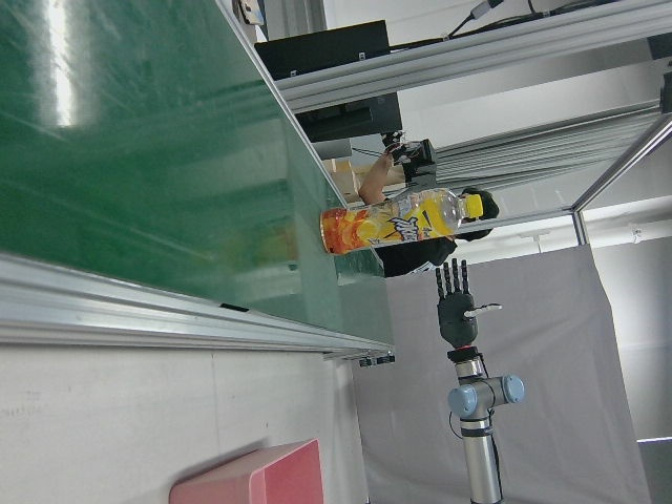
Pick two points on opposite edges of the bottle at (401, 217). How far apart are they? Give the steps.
Real size ≈ 5.9 cm
Endpoints: (398, 200), (405, 240)
Size in the image = √((405 - 398)² + (240 - 200)²) = 41 px
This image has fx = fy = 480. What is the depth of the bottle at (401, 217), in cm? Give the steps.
Distance = focal length · real size / size in the image = 480 · 5.9 / 41 = 69.1 cm
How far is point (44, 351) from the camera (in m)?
0.42
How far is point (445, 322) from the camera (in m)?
1.49
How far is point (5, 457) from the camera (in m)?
0.36
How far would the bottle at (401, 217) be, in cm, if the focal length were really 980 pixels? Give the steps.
Distance = focal length · real size / size in the image = 980 · 5.9 / 41 = 141.0 cm
